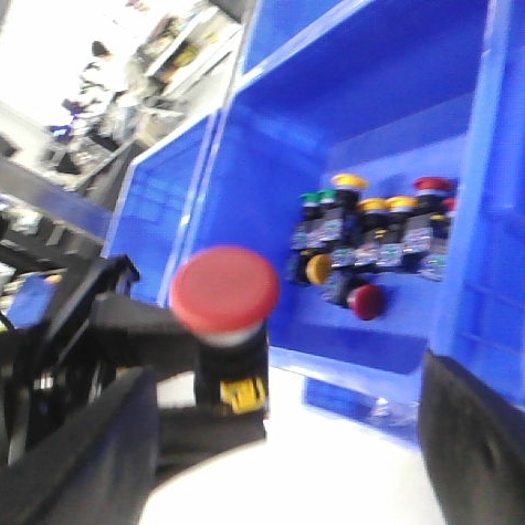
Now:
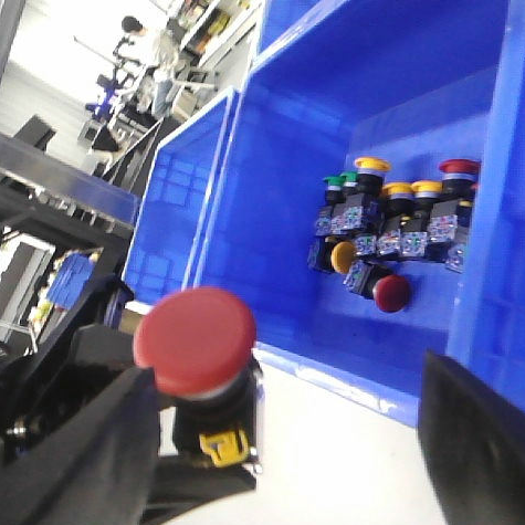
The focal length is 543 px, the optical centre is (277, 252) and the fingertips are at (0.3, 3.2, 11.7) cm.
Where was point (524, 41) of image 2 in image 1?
[501, 60]
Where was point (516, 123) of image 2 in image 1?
[494, 132]
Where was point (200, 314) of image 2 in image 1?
[230, 267]
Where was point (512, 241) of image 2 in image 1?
[488, 237]
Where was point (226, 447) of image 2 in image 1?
[244, 394]
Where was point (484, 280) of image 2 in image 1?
[466, 268]
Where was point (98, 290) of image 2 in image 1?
[111, 266]
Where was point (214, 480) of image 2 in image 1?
[231, 429]
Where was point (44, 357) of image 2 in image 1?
[64, 321]
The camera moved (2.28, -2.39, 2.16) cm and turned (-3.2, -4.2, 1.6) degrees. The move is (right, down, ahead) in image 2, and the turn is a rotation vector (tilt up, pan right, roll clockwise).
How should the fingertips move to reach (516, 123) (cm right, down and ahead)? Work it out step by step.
Match in image 1: (494, 132)
Lens distortion: small
Without the rotation = (494, 132) rotated by (3.2, 4.2, -1.6) degrees = (541, 88)
Shift in y = 88 - 123 = -35 px
Pixels from centre = 88 - 252 = -164 px
Depth = (focal length × move down - pixels from centre × move ahead) / shift = (543 × (-2.39) - (-164) × 2.16) / (-35) = (-1297.77 - (-354.24)) / (-35) = -943.53 / (-35) = 27.0 cm
Right of the camera = (x - centre x) × depth / focal length = (516 - 277) × 27.0 / 543 = 11.9 cm
Down from the camera = (y - centre y) × depth / focal length = (123 - 252) × 27.0 / 543 = -6.4 cm
Offset = (right, down, depth) - fingertips = (11.9, -6.4, 27.0) - (0.3, 3.2, 11.7) = (11.6, -9.6, 15.3) cm
Between the fingers? no
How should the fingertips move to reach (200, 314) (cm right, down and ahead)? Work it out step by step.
Match in image 1: (230, 267)
Lens distortion: small
Without the rotation = (230, 267) rotated by (3.2, 4.2, -1.6) degrees = (270, 237)
Shift in y = 237 - 314 = -77 px
Pixels from centre = 237 - 252 = -15 px
Depth = (focal length × move down - pixels from centre × move ahead) / shift = (543 × (-2.39) - (-15) × 2.16) / (-77) = (-1297.77 - (-32.4)) / (-77) = -1265.37 / (-77) = 16.4 cm
Right of the camera = (x - centre x) × depth / focal length = (200 - 277) × 16.4 / 543 = -2.3 cm
Down from the camera = (y - centre y) × depth / focal length = (314 - 252) × 16.4 / 543 = 1.9 cm
Offset = (right, down, depth) - fingertips = (-2.3, 1.9, 16.4) - (0.3, 3.2, 11.7) = (-2.6, -1.3, 4.7) cm
Between the fingers? no
